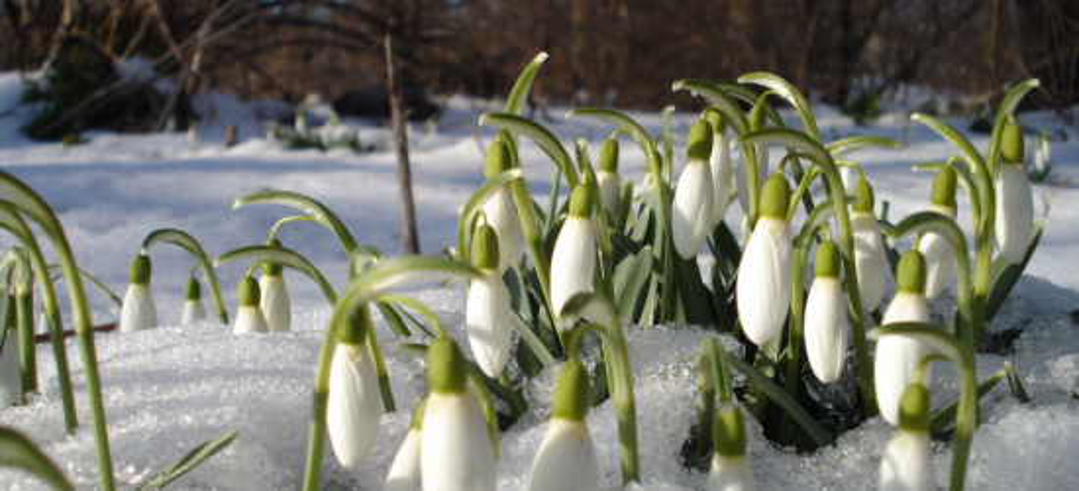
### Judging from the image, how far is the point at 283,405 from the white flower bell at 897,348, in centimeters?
About 10.5 centimeters.

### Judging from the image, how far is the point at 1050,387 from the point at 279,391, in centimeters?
About 14.1 centimeters.

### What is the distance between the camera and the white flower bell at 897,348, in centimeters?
About 17.4 centimeters.

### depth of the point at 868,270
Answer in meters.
About 0.196 meters.

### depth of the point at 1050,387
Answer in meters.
About 0.212 meters.

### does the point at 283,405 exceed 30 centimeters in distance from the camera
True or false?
False.

